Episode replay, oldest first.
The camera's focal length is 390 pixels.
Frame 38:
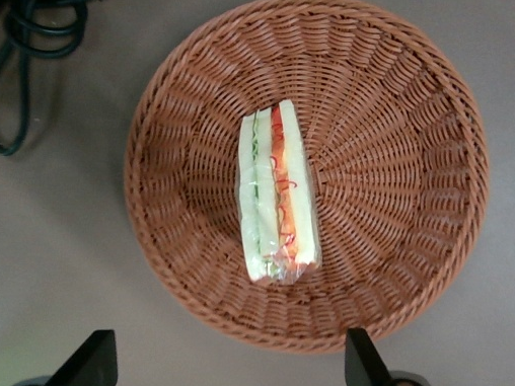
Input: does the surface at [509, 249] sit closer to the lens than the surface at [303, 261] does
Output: No
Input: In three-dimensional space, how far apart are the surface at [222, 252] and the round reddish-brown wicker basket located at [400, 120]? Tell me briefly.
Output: Best guess: 20.3 cm.
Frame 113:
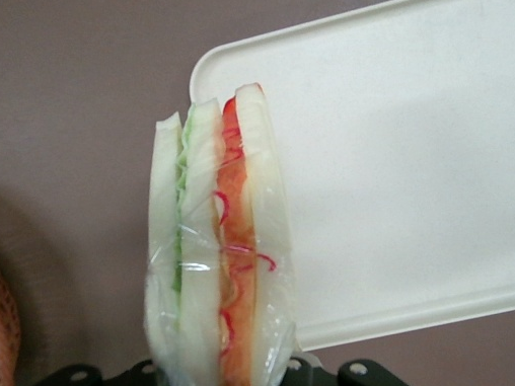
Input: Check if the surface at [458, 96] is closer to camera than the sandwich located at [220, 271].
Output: No
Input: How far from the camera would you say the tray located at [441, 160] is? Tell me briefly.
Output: Looks like 31.3 cm.
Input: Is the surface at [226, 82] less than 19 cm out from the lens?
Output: No
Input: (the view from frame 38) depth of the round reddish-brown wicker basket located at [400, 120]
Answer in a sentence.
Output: I'd say 33.6 cm.
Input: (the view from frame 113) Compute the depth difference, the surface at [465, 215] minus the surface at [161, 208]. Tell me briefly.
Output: by 17.9 cm
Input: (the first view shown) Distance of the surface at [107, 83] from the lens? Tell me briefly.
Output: Close to 37.7 cm.
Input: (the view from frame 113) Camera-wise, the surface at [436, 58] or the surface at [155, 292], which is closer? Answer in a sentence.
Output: It's the surface at [155, 292].
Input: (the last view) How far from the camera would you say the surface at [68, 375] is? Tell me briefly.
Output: Approximately 11.2 cm.
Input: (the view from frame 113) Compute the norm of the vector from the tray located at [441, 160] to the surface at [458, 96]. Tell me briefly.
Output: Looks like 5.1 cm.
